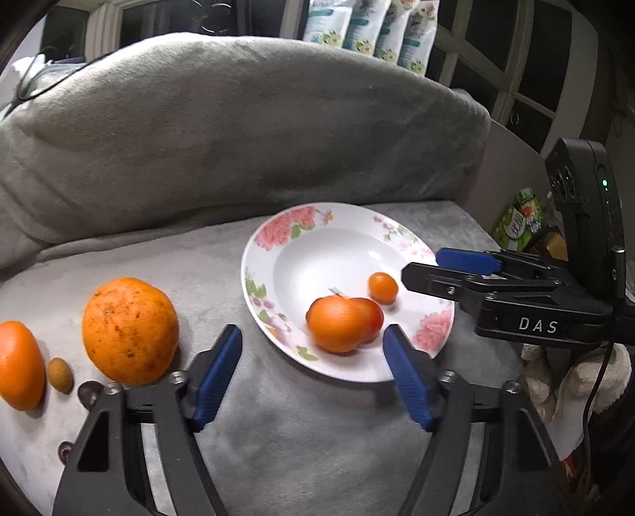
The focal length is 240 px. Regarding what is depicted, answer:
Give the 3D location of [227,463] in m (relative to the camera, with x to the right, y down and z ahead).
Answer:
(-0.052, 0.120, 0.104)

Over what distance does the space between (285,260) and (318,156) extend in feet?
0.381

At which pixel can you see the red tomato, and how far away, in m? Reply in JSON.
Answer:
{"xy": [373, 318], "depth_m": 0.162}

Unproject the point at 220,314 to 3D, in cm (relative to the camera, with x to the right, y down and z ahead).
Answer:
(-7.2, 3.9, 17.7)

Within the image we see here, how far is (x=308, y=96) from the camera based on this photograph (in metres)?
0.185

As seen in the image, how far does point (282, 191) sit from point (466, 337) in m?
0.240

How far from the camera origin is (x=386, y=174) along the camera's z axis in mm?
294

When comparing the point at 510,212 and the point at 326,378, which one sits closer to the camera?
the point at 326,378

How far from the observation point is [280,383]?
149mm

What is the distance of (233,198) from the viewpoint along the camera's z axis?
0.233m

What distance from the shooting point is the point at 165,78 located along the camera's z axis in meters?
0.121

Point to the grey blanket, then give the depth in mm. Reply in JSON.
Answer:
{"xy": [278, 437], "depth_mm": 122}

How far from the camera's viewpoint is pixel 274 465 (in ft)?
0.355

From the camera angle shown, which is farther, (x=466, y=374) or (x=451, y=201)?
(x=451, y=201)

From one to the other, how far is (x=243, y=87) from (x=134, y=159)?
4.36 inches

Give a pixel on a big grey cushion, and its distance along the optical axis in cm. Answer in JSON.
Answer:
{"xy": [238, 139], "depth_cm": 18.7}

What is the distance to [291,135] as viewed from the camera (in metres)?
0.207

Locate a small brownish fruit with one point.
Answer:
[60,374]

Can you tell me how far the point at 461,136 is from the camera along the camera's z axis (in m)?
0.286

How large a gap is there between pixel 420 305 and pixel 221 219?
217mm

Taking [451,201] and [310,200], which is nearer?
[310,200]
